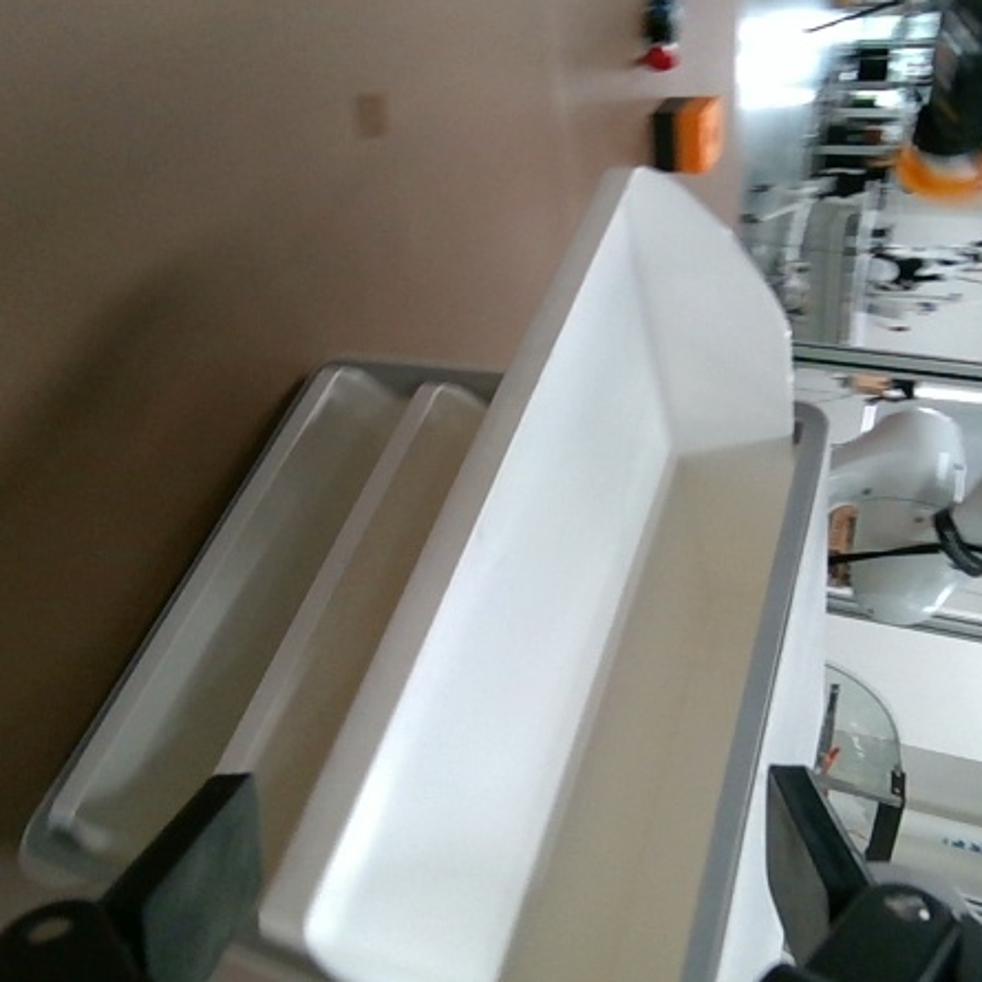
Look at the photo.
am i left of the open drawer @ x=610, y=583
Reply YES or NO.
YES

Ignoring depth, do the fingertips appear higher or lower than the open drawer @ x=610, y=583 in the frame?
The fingertips are lower in the frame.

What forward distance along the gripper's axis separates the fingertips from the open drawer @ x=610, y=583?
Measured along the approach axis, the fingertips are short of the open drawer @ x=610, y=583 by 19.8 centimetres.

